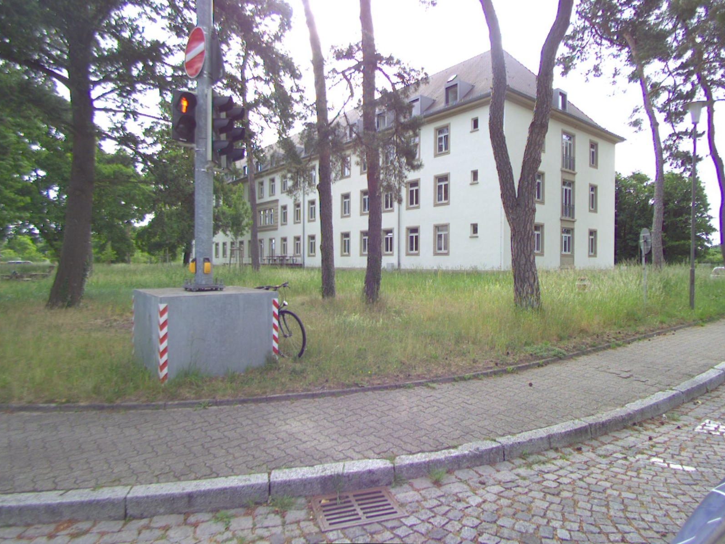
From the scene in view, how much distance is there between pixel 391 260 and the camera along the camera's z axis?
3693 cm

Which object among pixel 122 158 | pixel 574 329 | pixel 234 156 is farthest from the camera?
pixel 122 158

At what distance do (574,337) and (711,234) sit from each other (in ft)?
277

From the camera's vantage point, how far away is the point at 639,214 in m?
74.1

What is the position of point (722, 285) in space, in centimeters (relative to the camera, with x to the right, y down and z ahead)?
(1182, 43, 1469)

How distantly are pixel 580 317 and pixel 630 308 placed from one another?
2.47 m

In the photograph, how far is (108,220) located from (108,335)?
39046mm

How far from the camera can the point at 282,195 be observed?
51.3 meters

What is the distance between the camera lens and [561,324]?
25.9 feet

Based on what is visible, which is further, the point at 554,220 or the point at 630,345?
the point at 554,220

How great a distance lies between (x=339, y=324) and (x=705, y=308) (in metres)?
9.62

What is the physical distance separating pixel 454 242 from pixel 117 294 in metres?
23.9

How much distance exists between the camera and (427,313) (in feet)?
31.3

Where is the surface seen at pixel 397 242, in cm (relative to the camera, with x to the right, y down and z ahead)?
(285, -230, 3632)

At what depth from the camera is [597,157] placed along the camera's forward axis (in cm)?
3657

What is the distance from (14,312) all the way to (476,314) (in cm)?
965

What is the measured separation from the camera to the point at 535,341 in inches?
290

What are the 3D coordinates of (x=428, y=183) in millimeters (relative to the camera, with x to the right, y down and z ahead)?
(4992, -6393, 33533)

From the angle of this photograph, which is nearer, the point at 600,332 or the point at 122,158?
the point at 600,332

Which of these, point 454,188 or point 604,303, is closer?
point 604,303

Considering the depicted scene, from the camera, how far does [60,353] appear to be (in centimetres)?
565

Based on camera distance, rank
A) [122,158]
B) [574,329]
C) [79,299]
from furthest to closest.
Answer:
1. [79,299]
2. [122,158]
3. [574,329]

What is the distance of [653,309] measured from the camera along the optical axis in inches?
419
